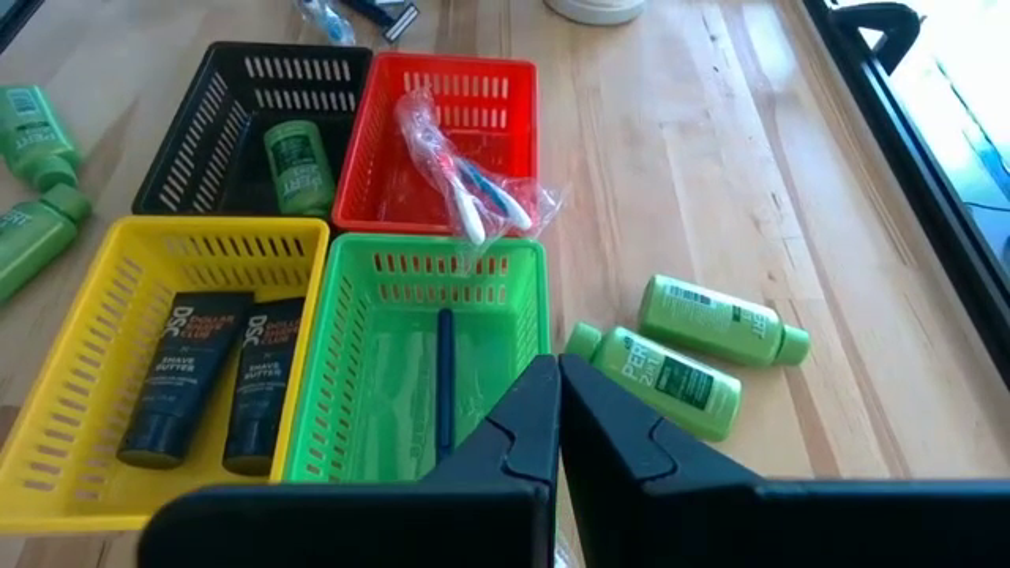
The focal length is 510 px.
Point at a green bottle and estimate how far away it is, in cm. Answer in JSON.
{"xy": [682, 387], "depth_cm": 27.6}
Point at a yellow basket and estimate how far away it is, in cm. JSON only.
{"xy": [71, 489], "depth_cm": 23.0}
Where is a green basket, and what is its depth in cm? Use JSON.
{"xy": [401, 276], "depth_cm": 29.6}
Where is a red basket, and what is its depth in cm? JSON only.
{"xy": [390, 202], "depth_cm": 35.7}
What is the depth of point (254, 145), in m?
0.375
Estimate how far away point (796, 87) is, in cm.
45.7
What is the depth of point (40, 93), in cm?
36.3
